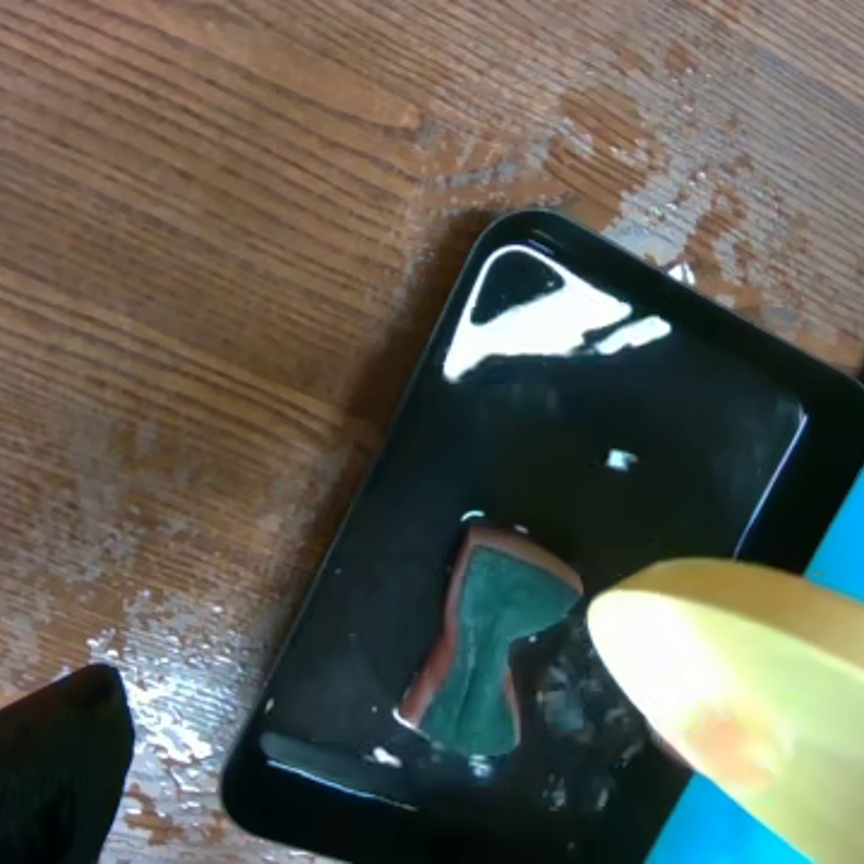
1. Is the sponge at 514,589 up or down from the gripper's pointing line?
Down
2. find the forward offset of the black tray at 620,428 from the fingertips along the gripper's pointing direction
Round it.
0.24 meters
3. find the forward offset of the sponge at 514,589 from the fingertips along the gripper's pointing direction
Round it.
0.19 meters
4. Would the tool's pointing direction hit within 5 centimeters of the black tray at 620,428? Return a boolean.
False
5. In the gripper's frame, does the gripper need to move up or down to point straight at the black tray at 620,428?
Down
